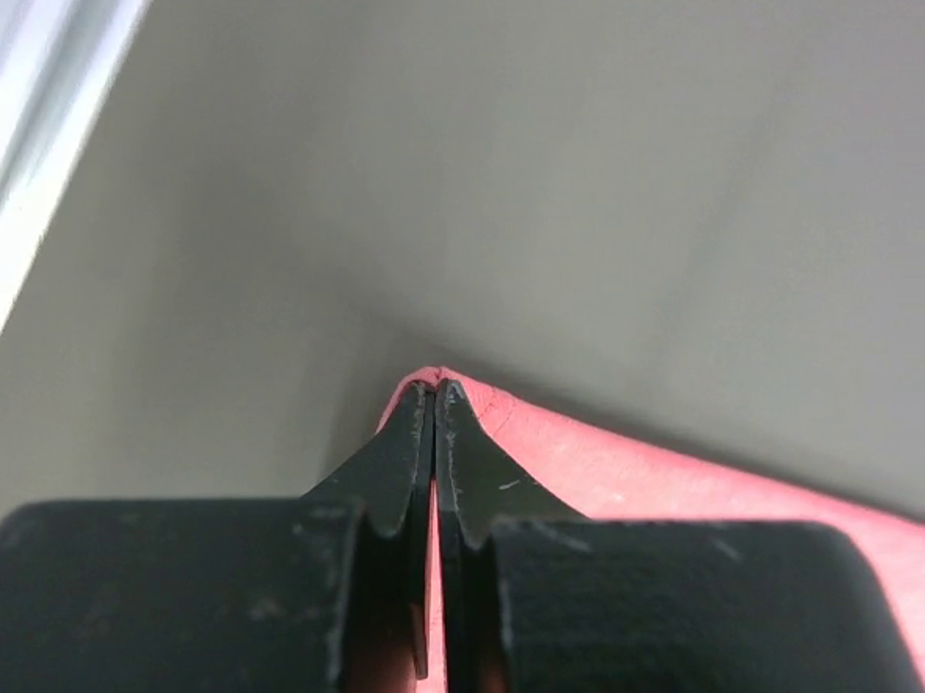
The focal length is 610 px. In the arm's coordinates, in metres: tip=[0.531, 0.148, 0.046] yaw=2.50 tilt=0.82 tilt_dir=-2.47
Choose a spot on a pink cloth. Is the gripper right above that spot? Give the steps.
Pink cloth: at (609, 474)
Where the gripper would land: (417, 381)
Gap right in the image ≈ 0.055 m
Gap up in the image ≈ -0.028 m
Image right, in the arm's axes = (cos(yaw), sin(yaw)) = (cos(2.50), sin(2.50)) = (-0.801, 0.598)
Image up, in the arm's axes = (-sin(yaw), cos(yaw)) = (-0.598, -0.801)
Move = gap right × image right + gap up × image up = 0.055 × (-0.801, 0.598) + (-0.028) × (-0.598, -0.801) = (-0.027, 0.055) m
Goal = tip + move = (0.531, 0.148) + (-0.027, 0.055) = (0.504, 0.203) m
Length of the move = √((-0.027)² + 0.055²) = 0.061 m
Lined up (within 0.02 m)? 0.061 ≥ 0.02, so no
